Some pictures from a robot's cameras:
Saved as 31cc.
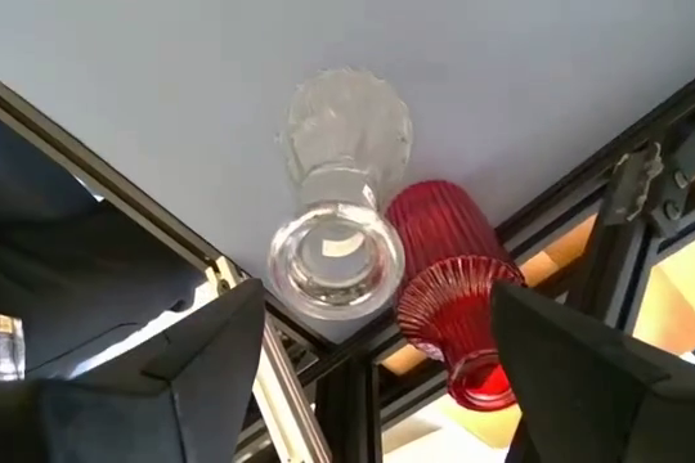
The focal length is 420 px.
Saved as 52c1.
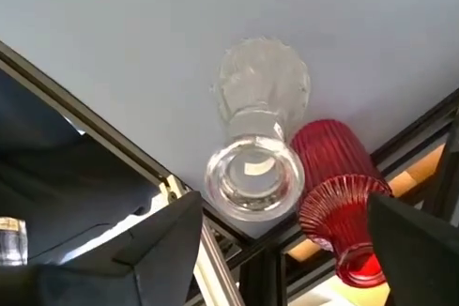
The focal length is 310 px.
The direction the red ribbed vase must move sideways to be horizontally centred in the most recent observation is left.
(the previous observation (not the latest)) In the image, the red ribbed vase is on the right.
